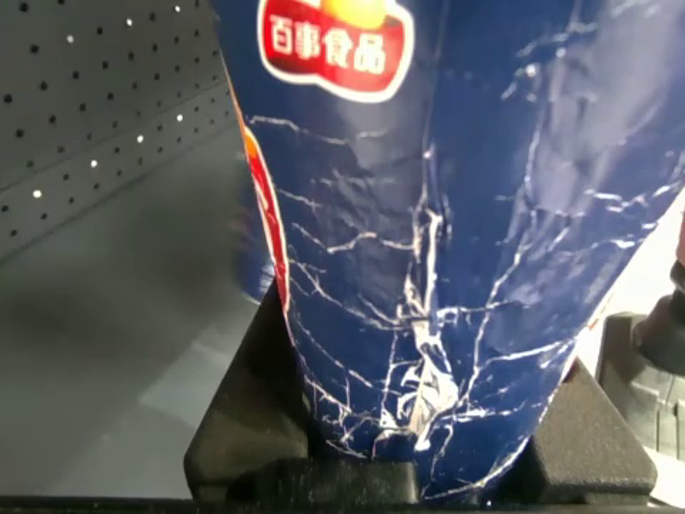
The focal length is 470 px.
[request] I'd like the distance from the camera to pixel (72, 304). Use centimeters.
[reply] Approximately 33.0 cm
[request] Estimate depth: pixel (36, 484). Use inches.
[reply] Approximately 9.8 in
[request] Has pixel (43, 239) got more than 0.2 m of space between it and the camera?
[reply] Yes
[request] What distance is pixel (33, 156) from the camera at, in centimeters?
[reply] Approximately 32.3 cm
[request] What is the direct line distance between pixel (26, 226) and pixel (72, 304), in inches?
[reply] Approximately 2.7 in
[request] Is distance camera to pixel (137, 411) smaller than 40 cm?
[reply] Yes
